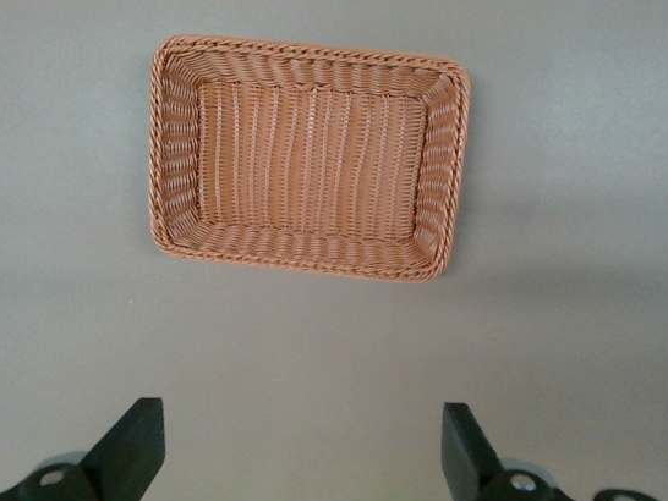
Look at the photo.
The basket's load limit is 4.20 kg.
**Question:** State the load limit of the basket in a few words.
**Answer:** 4.20 kg

**Question:** What's the distance from my viewpoint to the spot at pixel 58,400?
**Answer:** 661 millimeters

**Question:** How far off is the spot at pixel 532,408 from whoever took this picture?
**Answer:** 628 millimeters

**Question:** Does the spot at pixel 445,331 fall at a range of less than 440 millimeters from the camera? Reply YES or NO.
**Answer:** NO

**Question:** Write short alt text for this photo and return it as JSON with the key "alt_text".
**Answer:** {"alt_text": "An empty rectangular woven basket on a plain grey surface, with two dark gripper fingers at the bottom edge."}

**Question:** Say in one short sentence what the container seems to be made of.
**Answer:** It seems to be made of woven wicker or a wicker-like plastic.

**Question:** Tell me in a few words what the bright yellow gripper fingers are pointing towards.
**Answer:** The fingers are black, not yellow; they point towards the basket.

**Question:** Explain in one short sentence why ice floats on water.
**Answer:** Ice floats because it is less dense than liquid water.

**Question:** So how far away from us is the brown wicker basket seen at 179,148 in this picture?
**Answer:** 556 millimeters

